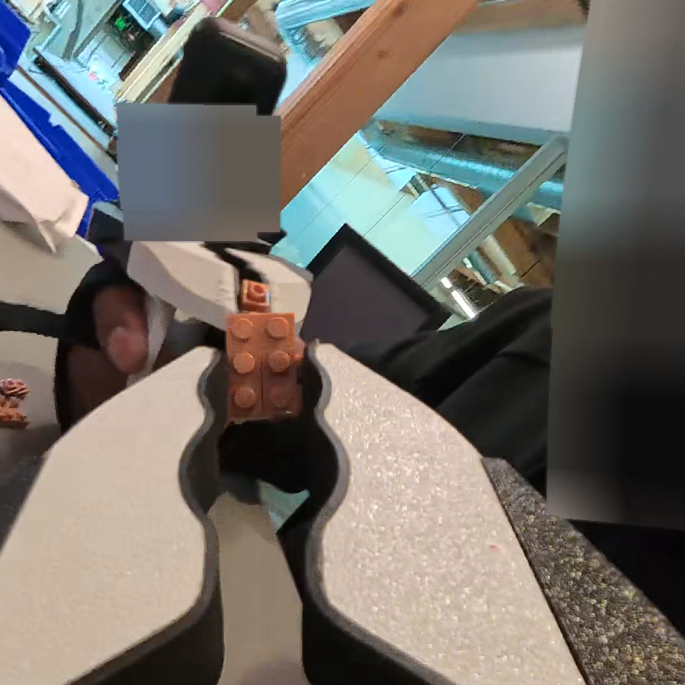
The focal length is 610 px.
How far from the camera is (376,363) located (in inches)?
20.77

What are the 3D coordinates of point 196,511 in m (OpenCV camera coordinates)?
(-0.023, 0.026, 0.088)

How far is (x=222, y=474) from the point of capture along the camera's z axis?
0.429 metres

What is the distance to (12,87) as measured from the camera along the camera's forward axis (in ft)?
3.042

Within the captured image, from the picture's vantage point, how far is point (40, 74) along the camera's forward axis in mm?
4221

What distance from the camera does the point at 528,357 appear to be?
417mm

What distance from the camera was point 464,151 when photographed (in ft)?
15.919

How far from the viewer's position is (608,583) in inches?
3.00

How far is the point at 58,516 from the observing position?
77 millimetres

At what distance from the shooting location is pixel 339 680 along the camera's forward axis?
0.068m
